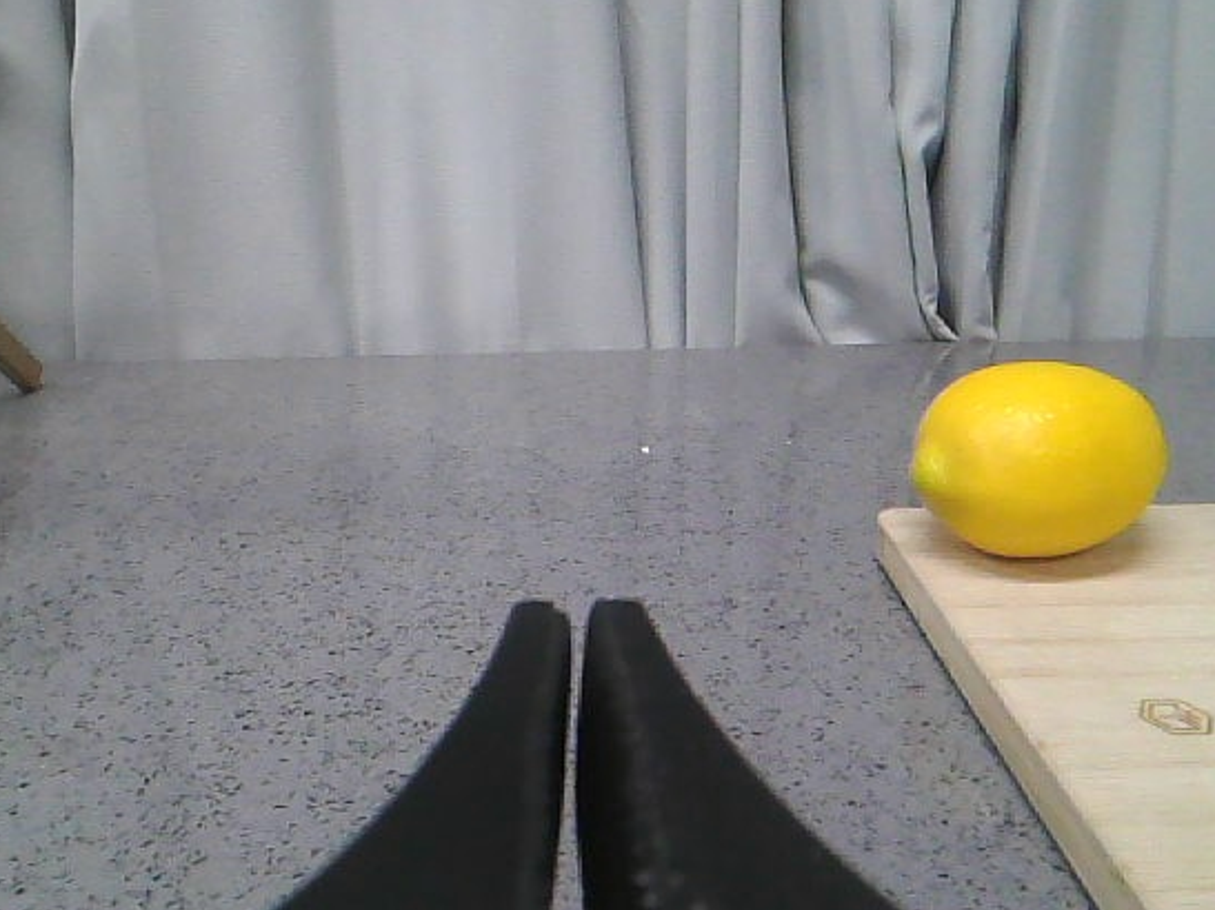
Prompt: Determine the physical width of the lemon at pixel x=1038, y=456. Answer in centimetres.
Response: 7.9 centimetres.

